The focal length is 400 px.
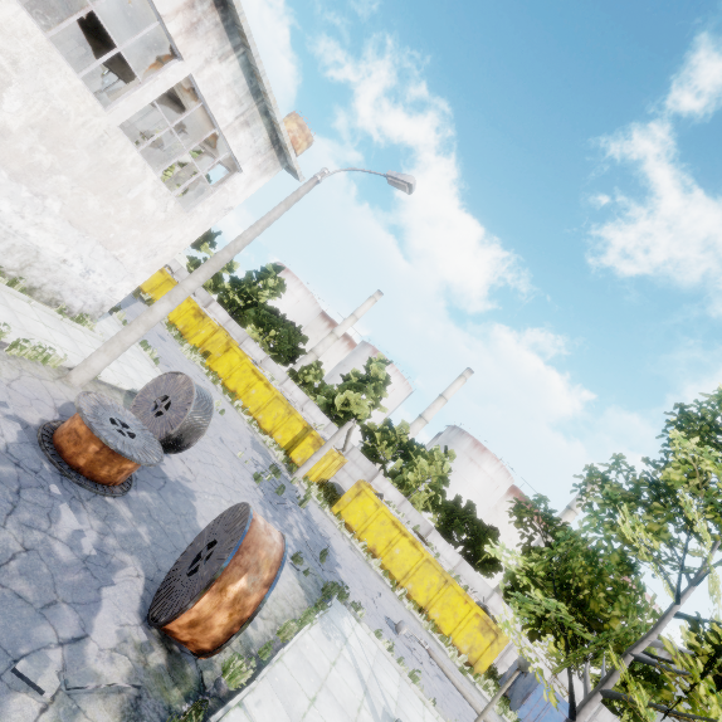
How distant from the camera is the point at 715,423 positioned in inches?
329

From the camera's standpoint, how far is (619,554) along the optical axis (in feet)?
30.0

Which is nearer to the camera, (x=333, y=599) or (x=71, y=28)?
(x=333, y=599)

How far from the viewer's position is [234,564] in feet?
19.4

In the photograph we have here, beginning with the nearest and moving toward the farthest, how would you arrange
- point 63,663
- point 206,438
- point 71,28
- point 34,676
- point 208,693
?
point 34,676 < point 63,663 < point 208,693 < point 206,438 < point 71,28

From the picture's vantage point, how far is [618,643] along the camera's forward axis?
793 centimetres

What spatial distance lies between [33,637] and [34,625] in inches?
5.9

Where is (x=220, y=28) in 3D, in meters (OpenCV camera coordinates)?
(-3.99, -9.49, 11.58)

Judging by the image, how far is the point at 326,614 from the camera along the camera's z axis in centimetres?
1187

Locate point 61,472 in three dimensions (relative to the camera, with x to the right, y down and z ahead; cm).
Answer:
(-533, 198, 734)

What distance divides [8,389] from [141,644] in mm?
5593

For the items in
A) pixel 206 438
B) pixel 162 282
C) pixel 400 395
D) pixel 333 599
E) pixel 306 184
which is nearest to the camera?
pixel 306 184

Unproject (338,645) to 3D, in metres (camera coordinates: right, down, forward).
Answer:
(-0.58, 7.66, 10.88)

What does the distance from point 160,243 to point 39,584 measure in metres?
12.3

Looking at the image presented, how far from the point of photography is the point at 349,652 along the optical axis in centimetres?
1107

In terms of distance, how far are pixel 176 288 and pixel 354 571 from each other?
1427cm

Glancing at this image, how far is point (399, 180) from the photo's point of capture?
444 inches

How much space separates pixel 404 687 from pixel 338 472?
20.7 metres

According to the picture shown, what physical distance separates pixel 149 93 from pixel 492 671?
3266 cm

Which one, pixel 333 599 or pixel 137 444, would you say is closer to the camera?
pixel 137 444

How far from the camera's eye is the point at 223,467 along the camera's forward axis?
48.9 ft

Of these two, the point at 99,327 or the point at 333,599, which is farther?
the point at 99,327

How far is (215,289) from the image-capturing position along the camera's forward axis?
46373 millimetres
